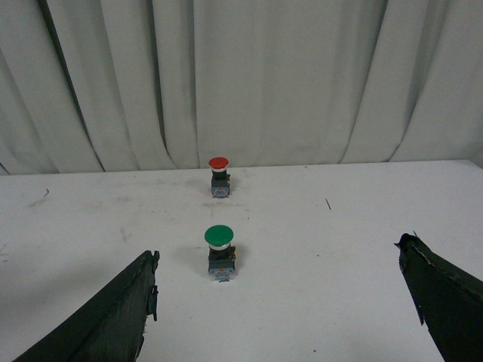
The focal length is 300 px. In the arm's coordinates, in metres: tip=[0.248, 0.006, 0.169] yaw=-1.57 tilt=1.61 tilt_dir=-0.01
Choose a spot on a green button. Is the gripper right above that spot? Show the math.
Green button: pixel (219, 253)
Going straight down, the gripper lands: below the picture
Offset right in the picture ~ -0.043 m
Offset up in the picture ~ 0.230 m
Picture right, in the arm's axes = (cos(yaw), sin(yaw)) = (cos(-1.57), sin(-1.57)) = (0.001, -1.000)
Picture up, in the arm's axes = (-sin(yaw), cos(yaw)) = (1.000, 0.001)
Move = offset right * picture right + offset up * picture up = -0.043 * (0.001, -1.000) + 0.230 * (1.000, 0.001) = (0.230, 0.043) m
Target = tip + move = (0.248, 0.006) + (0.230, 0.043) = (0.478, 0.049) m
Length of the move = sqrt(0.230**2 + 0.043**2) = 0.234 m
Lined up (within 0.02 m)? 0.234 >= 0.02, so no
